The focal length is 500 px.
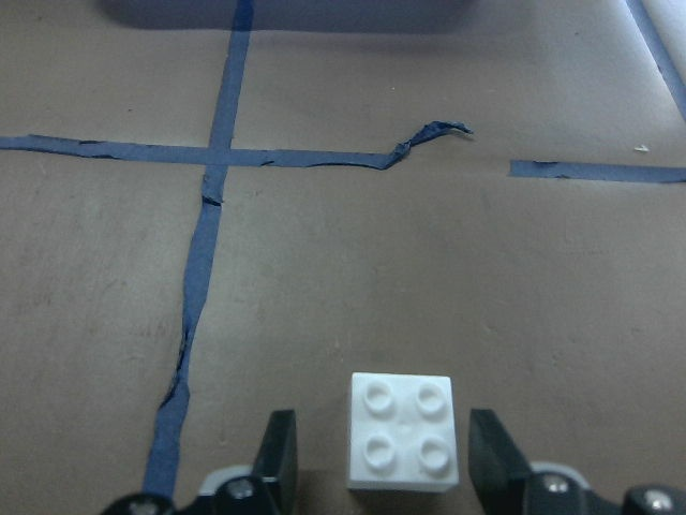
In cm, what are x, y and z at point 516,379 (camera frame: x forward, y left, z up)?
(18.1, -6.2, -4.4)

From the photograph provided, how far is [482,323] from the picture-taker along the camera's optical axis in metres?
0.192

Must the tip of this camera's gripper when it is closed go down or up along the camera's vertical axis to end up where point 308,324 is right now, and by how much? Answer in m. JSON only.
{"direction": "up", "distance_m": 0.032}

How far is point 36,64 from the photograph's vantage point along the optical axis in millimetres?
252

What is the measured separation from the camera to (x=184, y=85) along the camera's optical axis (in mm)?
250

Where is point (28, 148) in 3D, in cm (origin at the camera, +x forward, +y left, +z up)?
(22.3, 14.2, 4.9)

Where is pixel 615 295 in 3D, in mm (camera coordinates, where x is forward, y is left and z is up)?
(202, -110, -15)

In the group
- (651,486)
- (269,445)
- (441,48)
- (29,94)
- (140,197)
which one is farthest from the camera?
(441,48)

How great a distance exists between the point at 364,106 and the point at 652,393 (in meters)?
0.175

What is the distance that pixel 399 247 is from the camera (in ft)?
0.682

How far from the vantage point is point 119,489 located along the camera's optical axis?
155 mm

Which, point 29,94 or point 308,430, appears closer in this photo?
point 308,430

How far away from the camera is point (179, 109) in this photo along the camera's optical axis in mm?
241

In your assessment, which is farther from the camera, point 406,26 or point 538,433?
point 406,26

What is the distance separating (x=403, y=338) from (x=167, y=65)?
0.607 ft

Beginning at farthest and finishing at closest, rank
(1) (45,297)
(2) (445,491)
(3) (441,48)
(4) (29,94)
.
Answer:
(3) (441,48) → (4) (29,94) → (1) (45,297) → (2) (445,491)

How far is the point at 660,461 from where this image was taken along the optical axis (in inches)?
6.66

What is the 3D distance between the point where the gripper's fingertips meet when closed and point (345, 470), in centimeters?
1.7

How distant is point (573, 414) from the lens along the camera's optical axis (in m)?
0.176

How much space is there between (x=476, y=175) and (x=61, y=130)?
19.3cm

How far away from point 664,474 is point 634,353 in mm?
43

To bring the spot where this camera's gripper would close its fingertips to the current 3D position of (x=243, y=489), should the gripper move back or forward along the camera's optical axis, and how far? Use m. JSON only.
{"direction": "back", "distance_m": 0.051}

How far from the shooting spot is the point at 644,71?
0.910 ft

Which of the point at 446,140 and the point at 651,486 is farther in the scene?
the point at 446,140

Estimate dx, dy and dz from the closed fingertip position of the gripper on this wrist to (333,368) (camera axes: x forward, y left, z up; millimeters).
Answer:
(20, 16, 18)

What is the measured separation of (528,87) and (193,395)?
22.3cm

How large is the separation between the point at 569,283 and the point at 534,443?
6.8cm
